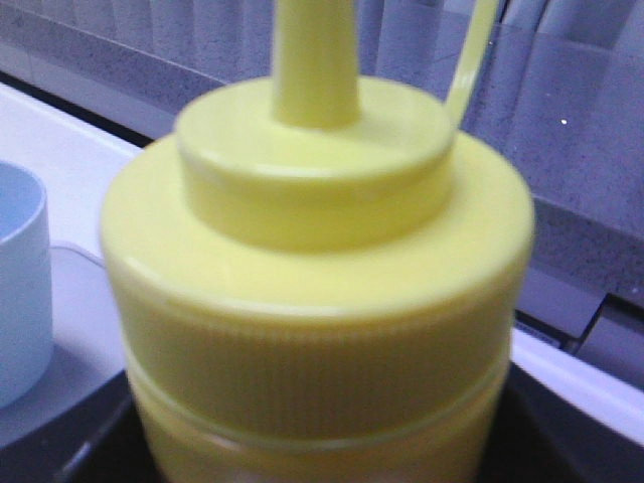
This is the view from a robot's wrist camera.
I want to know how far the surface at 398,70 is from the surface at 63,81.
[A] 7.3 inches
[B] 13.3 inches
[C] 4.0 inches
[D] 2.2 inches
B

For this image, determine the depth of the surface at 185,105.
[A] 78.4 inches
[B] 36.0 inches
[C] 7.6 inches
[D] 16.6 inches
D

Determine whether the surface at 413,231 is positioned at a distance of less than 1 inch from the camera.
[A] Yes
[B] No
B

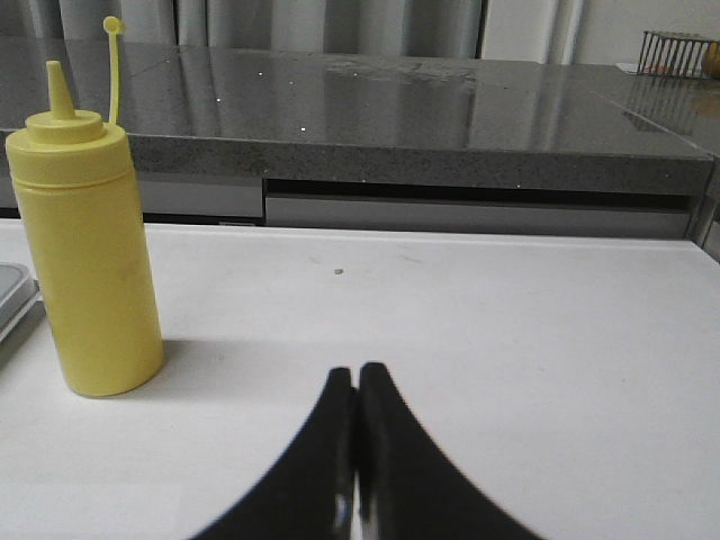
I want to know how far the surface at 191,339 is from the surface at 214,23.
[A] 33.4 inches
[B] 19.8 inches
A

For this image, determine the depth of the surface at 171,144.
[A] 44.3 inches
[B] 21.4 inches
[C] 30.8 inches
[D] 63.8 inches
B

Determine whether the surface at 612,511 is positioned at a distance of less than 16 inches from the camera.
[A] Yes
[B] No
A

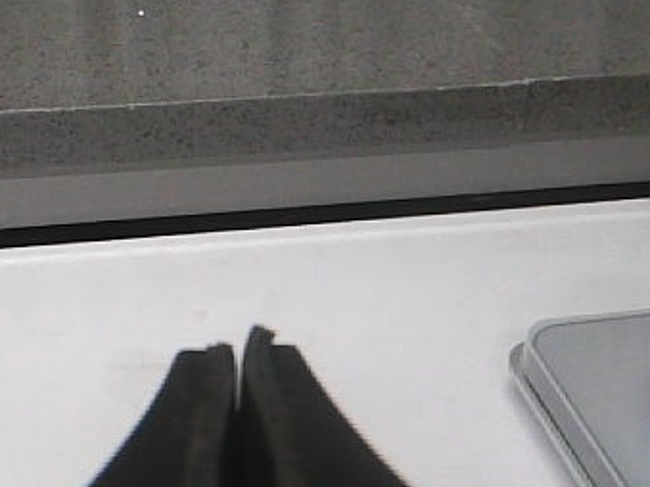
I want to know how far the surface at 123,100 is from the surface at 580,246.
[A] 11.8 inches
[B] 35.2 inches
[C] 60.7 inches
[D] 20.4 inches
A

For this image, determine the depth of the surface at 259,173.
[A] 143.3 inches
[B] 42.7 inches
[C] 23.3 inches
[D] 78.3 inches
C

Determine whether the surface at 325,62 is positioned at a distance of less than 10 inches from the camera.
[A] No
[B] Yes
A

